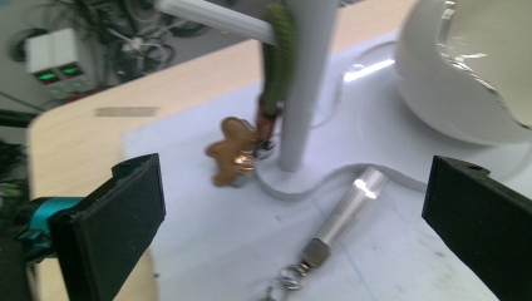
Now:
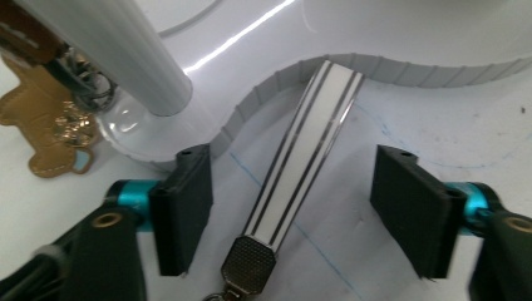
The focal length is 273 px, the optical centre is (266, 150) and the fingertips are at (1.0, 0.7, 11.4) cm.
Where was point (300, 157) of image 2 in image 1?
[351, 208]
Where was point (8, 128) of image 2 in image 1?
[207, 157]
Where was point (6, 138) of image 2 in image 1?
[197, 161]
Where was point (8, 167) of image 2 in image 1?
[198, 176]
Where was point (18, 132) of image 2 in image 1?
[213, 161]
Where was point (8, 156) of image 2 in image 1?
[199, 170]
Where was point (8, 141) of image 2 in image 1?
[197, 162]
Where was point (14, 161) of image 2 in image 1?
[201, 173]
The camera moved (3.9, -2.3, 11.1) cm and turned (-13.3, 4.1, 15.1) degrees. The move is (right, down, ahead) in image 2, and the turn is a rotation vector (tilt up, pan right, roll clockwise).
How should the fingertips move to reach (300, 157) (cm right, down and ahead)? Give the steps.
Match in image 1: (351, 208)
Lens distortion: small
Without the rotation = (351, 208) rotated by (13.3, -4.1, -15.1) degrees = (333, 123)
Parallax in y = 123 - 157 = -34 px
Pixels from centre = 123 - 150 = -27 px
Depth = (focal length × move down - pixels from centre × move ahead) / parallax = (273 × (-2.3) - (-27) × 11.1) / (-34) = (-627.9 - (-299.7)) / (-34) = -328.2 / (-34) = 9.7 cm
Right of the camera = (x - centre x) × depth / focal length = (300 - 266) × 9.7 / 273 = 1.2 cm
Down from the camera = (y - centre y) × depth / focal length = (157 - 150) × 9.7 / 273 = 0.2 cm
Offset = (right, down, depth) - fingertips = (1.2, 0.2, 9.7) - (1.0, 0.7, 11.4) = (0.2, -0.5, -1.7) cm
Would the fingertips close on that exact spot? yes
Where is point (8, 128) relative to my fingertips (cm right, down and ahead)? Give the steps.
Match in image 1: (207, 157)
Lens distortion: small
Without the rotation = (207, 157) rotated by (13.3, -4.1, -15.1) degrees = (181, 112)
Parallax in x = 181 - 8 = 173 px
Pixels from centre = 181 - 266 = -85 px
Depth = (focal length × move right - pixels from centre × move ahead) / parallax = (273 × 3.9 - (-85) × 11.1) / 173 = (1064.7 - (-943.5)) / 173 = 2008.2 / 173 = 11.6 cm
Right of the camera = (x - centre x) × depth / focal length = (8 - 266) × 11.6 / 273 = -11.0 cm
Down from the camera = (y - centre y) × depth / focal length = (128 - 150) × 11.6 / 273 = -0.9 cm
Offset = (right, down, depth) - fingertips = (-11.0, -0.9, 11.6) - (1.0, 0.7, 11.4) = (-12.0, -1.6, 0.2) cm
Would the fingertips close on that exact spot? no
